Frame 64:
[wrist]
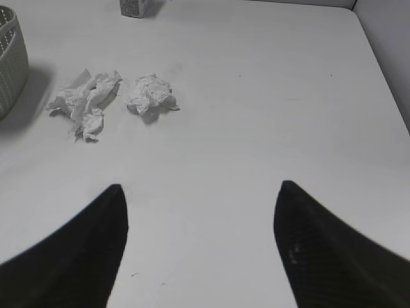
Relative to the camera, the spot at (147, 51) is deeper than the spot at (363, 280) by 17 inches.
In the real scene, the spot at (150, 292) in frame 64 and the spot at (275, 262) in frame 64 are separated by 5 inches, point to point.
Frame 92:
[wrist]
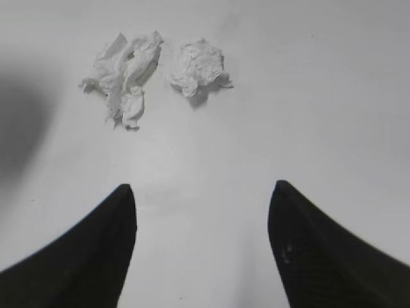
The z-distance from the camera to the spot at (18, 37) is 15 inches.
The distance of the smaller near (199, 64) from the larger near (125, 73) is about 3 inches.
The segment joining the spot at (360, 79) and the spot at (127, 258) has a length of 13 inches.
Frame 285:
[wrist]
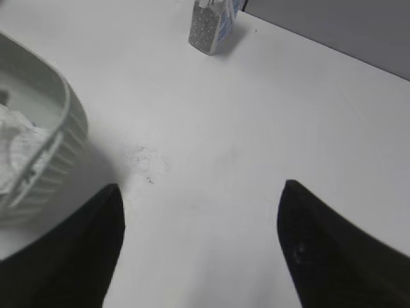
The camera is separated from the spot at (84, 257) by 3 inches.
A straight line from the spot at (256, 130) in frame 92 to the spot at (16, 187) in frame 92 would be 10 inches long.
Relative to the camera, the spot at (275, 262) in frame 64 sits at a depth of 12 inches.
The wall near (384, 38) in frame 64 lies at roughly 21 inches from the camera.
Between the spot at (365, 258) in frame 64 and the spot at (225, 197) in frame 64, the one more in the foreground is the spot at (365, 258) in frame 64.
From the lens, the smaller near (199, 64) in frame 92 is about 13 inches away.
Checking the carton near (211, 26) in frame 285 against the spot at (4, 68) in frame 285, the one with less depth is the spot at (4, 68) in frame 285.
